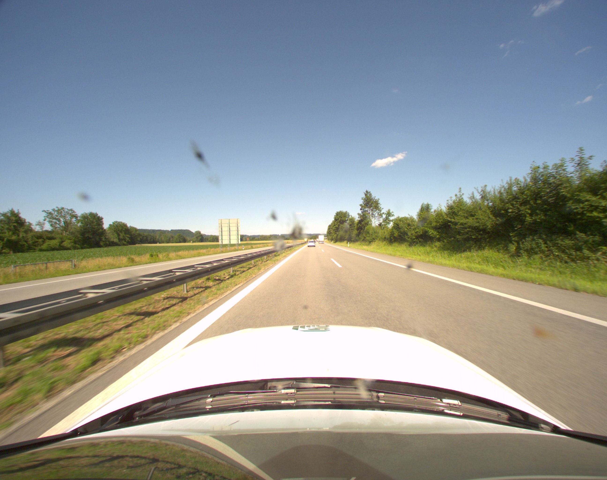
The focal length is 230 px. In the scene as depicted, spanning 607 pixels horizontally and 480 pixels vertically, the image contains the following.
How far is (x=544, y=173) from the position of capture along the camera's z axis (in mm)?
11946

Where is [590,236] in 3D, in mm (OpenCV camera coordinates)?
(11575, -70, 9311)

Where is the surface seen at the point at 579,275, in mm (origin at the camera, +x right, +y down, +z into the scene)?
(10357, 1370, 8641)

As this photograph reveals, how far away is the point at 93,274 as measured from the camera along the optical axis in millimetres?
14354

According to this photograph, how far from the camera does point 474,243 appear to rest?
16.0 m

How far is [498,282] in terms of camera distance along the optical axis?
8146 mm

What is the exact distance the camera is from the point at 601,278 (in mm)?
8092

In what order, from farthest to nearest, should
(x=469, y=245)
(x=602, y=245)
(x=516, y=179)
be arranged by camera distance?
(x=469, y=245) → (x=516, y=179) → (x=602, y=245)

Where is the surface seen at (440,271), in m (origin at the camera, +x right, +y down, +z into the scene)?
(6.25, 1.55, 10.70)

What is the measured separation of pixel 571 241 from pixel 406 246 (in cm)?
1827

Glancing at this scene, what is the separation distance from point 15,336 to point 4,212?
100984mm

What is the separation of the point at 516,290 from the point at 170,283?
9.70m

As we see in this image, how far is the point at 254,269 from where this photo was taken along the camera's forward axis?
39.2 ft

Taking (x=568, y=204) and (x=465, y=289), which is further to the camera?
(x=568, y=204)

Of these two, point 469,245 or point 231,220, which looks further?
point 231,220

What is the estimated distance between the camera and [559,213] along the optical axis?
10668 millimetres

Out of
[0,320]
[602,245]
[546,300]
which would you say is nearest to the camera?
[0,320]

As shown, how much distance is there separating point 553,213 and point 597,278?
390 cm

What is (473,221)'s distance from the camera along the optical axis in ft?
49.6

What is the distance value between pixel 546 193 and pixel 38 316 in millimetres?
18111

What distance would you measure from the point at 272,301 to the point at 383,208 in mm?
51409

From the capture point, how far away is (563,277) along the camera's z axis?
771 cm

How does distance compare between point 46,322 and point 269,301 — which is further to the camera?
point 269,301
